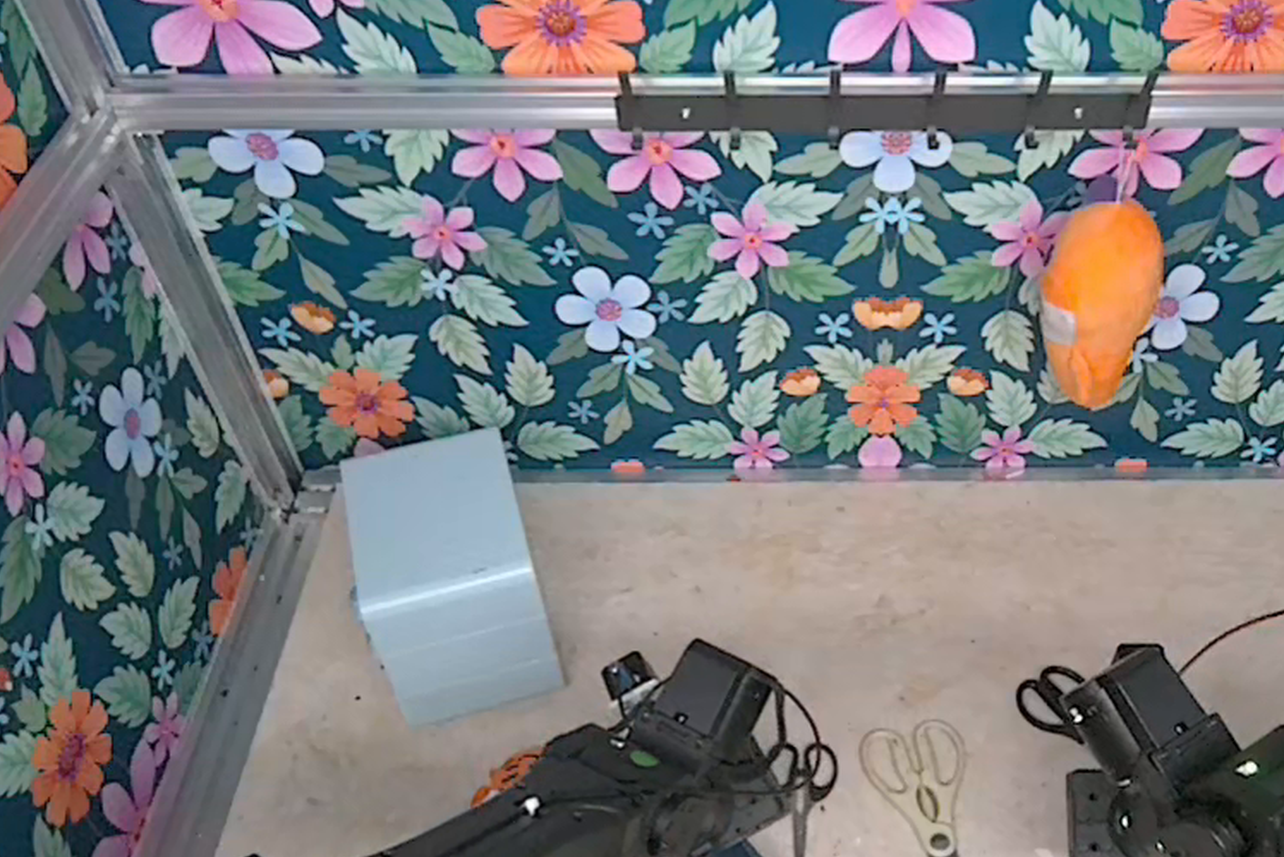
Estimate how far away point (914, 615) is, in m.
1.129
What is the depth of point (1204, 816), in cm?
62.8
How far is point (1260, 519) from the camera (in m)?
1.208
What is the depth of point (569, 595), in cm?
113.8
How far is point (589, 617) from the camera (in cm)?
112.3
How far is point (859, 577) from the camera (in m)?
1.151
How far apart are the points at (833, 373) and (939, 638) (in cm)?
27.2
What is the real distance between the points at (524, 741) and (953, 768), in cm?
35.5
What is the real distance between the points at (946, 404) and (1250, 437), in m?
0.307
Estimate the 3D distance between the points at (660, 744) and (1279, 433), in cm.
78.8
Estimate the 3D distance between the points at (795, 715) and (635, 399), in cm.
35.5
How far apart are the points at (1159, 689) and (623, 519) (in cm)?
65.2
